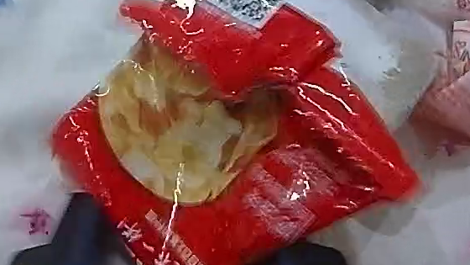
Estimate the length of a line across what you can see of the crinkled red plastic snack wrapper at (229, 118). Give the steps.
Real size ≈ 5.8 cm
Opposite edges: (95, 198), (334, 57)
Size in pixels = sqrt((334 - 95)^2 + (198 - 57)^2) = 277 px
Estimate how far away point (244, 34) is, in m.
0.102
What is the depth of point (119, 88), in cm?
11.1
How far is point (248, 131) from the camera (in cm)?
9.5
